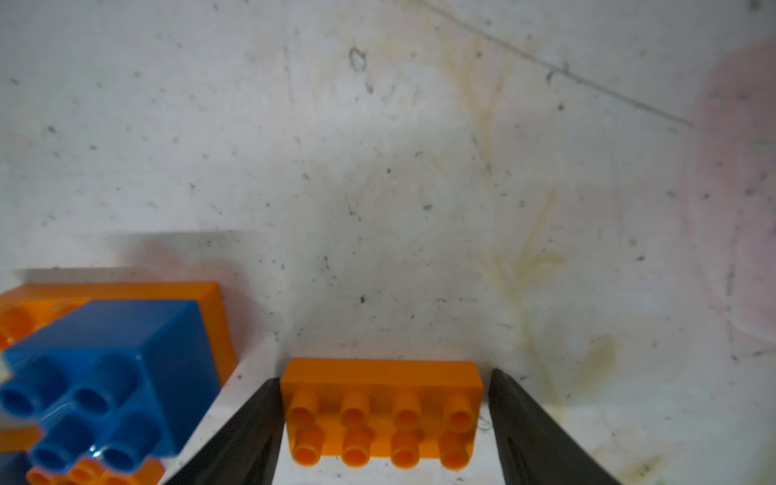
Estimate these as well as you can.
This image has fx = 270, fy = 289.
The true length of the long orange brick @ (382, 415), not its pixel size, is 60 mm.
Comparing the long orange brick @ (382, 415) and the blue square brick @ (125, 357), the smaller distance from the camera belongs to the blue square brick.
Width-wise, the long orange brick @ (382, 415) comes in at 31 mm.
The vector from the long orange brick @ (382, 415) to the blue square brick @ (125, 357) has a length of 70 mm.
